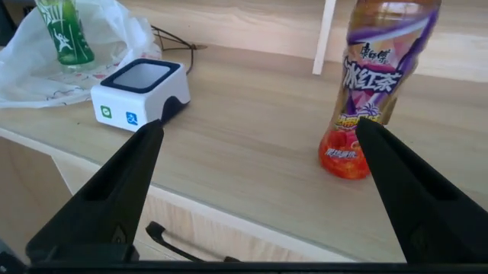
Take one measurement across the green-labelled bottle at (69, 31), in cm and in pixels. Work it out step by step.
Actual size ≈ 6.4 cm
Endpoints: (51, 38), (81, 27)
Size in the image = √((81 − 51)² + (38 − 27)²) = 32 px
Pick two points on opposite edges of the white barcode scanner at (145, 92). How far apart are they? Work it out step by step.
Actual size ≈ 14.2 cm
Endpoints: (93, 107), (186, 81)
Size in the image = √((186 − 93)² + (107 − 81)²) = 97 px
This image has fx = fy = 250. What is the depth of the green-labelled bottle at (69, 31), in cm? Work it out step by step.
Distance = focal length × actual size / size in the image = 250 × 6.4 / 32 = 50.0 cm
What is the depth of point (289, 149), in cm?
32.2
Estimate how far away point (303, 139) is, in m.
0.338
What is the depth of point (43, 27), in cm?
53.1
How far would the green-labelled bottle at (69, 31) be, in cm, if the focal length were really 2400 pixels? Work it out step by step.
Distance = focal length × actual size / size in the image = 2400 × 6.4 / 32 = 480.0 cm
